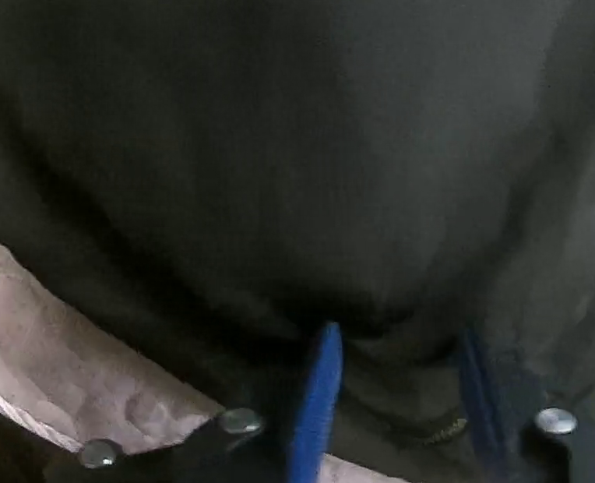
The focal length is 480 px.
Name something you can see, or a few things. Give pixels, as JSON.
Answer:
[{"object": "small brass zipper", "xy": [444, 430]}]

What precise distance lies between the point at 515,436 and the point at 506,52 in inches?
3.61

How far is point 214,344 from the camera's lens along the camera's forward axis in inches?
4.59

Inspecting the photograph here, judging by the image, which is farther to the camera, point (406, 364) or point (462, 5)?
point (406, 364)

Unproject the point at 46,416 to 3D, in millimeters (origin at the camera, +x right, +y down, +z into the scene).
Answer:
(-71, 47, 113)

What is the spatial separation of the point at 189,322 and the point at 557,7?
0.132 metres

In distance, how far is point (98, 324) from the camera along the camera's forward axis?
0.114 meters

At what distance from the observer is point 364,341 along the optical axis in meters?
0.120

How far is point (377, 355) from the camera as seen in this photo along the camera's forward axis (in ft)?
0.398

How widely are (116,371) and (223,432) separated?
51 millimetres

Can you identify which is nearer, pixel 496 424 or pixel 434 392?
pixel 496 424

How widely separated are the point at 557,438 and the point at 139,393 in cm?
10.1

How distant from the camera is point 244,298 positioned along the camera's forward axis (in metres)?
0.108

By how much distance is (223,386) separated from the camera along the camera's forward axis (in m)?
0.121

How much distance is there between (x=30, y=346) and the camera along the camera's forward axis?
10.6 cm

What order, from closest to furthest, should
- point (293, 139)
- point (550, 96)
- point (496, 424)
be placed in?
1. point (496, 424)
2. point (293, 139)
3. point (550, 96)

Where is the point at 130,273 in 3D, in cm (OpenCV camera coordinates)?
(-3.9, 0.8, 10.8)

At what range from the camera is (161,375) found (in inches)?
4.87
